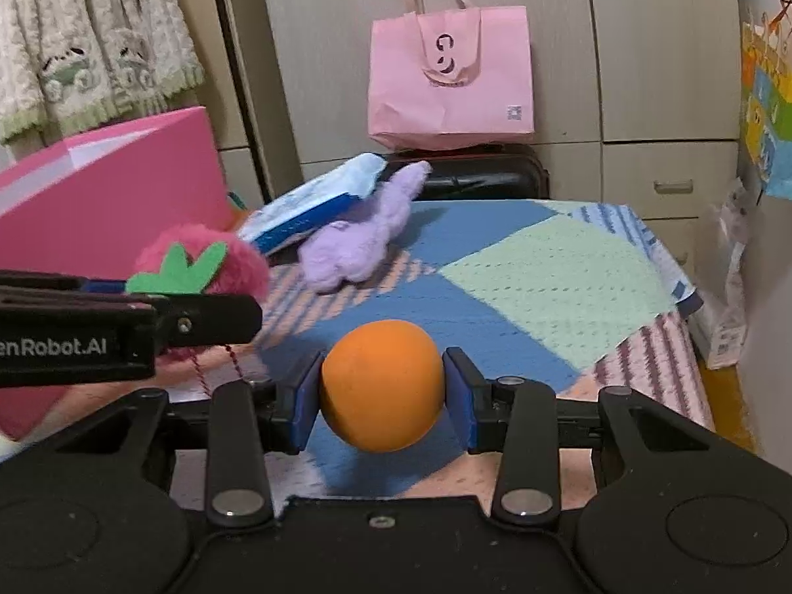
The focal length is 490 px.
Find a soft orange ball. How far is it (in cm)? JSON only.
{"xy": [382, 395], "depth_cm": 12.3}
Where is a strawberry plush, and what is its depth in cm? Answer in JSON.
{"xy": [207, 259], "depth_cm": 17.2}
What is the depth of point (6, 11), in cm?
70.4
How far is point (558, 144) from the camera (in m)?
0.993
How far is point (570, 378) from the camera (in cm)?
20.0
